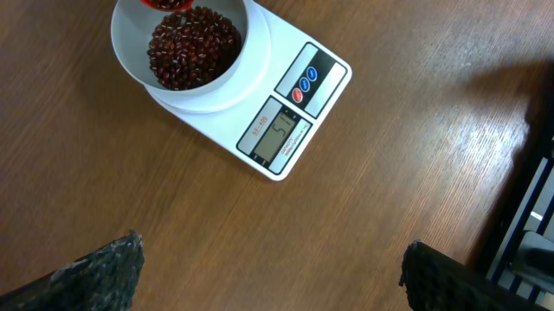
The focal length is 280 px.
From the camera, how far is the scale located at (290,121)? Looks like 11.9in.
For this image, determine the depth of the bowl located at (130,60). The bowl located at (130,60) sits about 9.9in away.
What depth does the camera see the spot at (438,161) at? That's 12.4in.
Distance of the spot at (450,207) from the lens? Estimated at 12.2in.
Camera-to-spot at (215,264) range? The camera is 11.9in from the spot at (215,264).
